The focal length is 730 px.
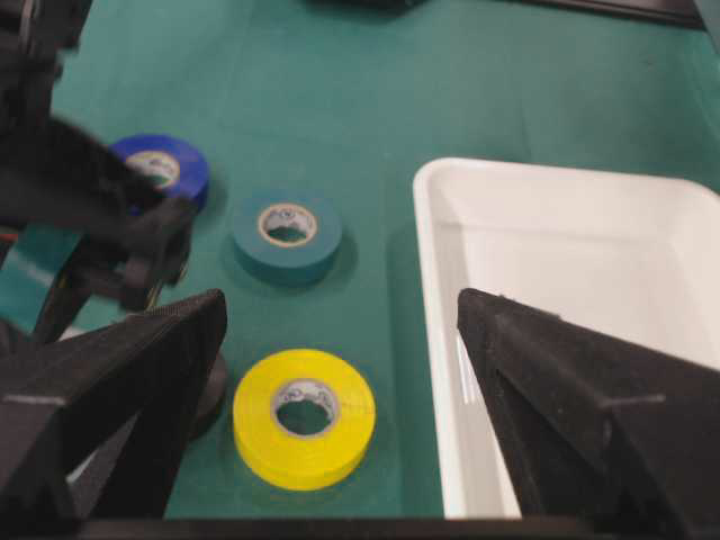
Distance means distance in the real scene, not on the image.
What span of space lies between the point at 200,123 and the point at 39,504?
48.6 cm

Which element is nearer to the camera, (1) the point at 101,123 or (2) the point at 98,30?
(1) the point at 101,123

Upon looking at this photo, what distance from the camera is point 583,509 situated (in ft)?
0.371

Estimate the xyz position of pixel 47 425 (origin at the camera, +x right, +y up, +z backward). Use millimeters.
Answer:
(-35, -17, -83)

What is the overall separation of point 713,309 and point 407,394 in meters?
0.225

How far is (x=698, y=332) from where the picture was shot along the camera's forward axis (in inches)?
18.83

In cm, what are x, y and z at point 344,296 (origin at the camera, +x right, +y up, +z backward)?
(-0.7, -1.0, -45.5)

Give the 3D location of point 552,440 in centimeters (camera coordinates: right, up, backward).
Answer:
(3.3, -2.7, -12.4)

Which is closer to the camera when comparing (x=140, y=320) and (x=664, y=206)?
(x=140, y=320)

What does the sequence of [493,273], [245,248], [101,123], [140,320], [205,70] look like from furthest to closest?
[205,70] → [101,123] → [493,273] → [245,248] → [140,320]

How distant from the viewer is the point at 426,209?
1.504 feet

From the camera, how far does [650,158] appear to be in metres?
0.599

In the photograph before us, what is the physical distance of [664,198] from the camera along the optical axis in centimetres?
51.2

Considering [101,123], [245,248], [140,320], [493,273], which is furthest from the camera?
[101,123]

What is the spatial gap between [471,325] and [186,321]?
6.0 cm

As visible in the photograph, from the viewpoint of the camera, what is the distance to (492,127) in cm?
59.2

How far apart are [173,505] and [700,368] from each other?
0.306m

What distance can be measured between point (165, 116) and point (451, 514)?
35.9cm

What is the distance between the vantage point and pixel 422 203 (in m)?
0.462

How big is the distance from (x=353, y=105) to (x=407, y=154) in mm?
67

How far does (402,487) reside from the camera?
0.377m

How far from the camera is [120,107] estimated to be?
0.539 metres
